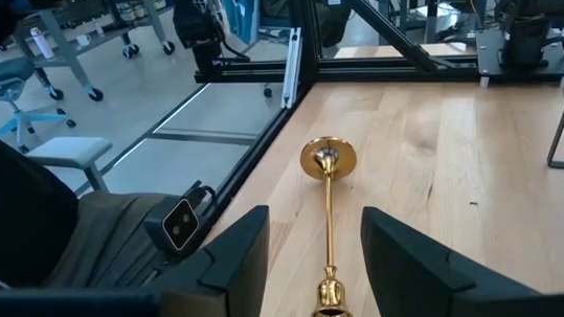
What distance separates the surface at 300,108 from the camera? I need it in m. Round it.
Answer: 0.60 m
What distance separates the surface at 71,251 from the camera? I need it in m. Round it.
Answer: 0.62 m
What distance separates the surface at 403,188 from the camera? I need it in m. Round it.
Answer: 0.39 m
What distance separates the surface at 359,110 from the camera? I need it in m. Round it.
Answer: 0.55 m
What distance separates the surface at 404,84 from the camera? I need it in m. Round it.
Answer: 0.60 m
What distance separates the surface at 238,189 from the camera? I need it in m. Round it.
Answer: 0.46 m
